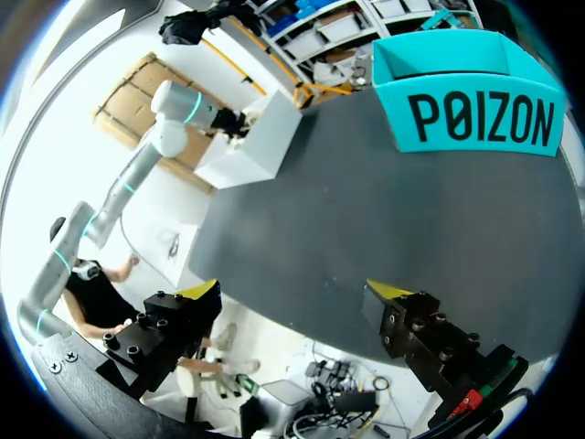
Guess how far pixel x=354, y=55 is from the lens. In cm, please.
152.6 centimeters
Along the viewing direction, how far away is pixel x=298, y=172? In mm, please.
500 millimeters
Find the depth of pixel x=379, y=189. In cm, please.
32.6 centimeters
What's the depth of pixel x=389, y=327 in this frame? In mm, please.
71 millimeters
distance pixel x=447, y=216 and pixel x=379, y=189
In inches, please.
5.3 inches
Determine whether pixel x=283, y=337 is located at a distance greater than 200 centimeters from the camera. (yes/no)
no
